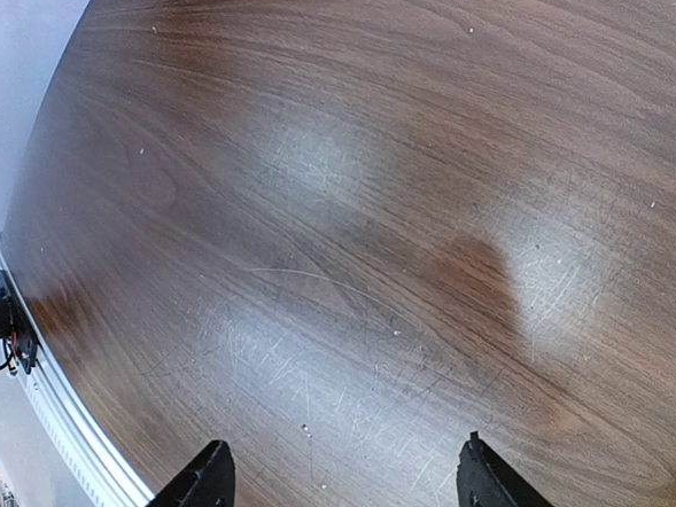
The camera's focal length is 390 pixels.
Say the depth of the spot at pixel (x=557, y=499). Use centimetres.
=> 16.7 cm
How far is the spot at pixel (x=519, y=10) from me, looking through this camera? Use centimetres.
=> 19.3 cm
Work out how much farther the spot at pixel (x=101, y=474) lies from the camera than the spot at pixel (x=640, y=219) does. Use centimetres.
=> 17.7 cm
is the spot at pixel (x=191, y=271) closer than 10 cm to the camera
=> No
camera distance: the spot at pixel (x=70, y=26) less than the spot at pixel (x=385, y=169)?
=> No
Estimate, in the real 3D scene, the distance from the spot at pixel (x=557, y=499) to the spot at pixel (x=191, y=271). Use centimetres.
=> 29.6 cm
